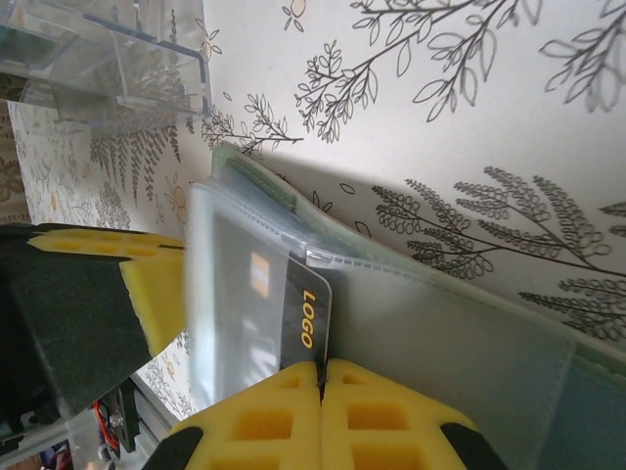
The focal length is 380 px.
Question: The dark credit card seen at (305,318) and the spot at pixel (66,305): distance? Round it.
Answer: 8 centimetres

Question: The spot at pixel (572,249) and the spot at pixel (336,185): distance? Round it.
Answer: 6 centimetres

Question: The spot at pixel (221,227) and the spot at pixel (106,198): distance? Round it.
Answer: 19 centimetres

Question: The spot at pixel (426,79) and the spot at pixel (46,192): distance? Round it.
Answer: 45 centimetres

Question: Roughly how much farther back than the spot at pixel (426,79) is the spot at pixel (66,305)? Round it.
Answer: 3 centimetres

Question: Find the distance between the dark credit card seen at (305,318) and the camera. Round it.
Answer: 9 centimetres

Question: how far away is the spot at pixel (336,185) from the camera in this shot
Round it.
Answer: 11 centimetres

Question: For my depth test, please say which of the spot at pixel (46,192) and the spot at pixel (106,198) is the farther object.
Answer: The spot at pixel (46,192)

